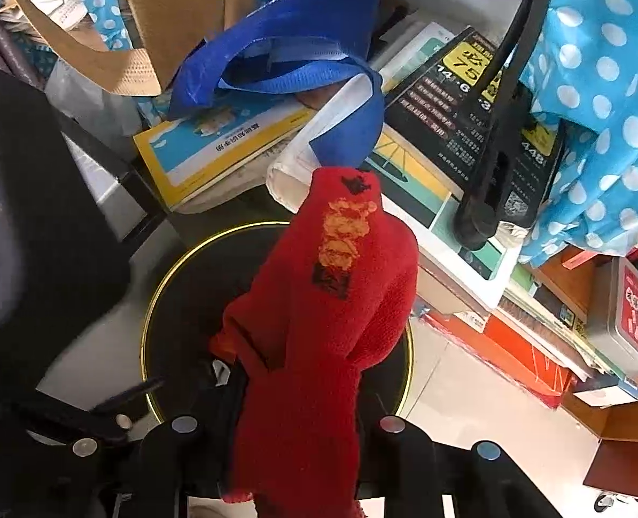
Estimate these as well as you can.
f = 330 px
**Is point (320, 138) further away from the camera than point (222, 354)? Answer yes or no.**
no

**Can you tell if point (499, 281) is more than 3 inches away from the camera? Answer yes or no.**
yes

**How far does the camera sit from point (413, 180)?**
7.3 inches

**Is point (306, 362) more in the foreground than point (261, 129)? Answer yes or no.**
yes

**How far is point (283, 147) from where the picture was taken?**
14.1 inches

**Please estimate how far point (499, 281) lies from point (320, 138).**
5.2 inches

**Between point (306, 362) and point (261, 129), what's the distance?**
13.0 inches

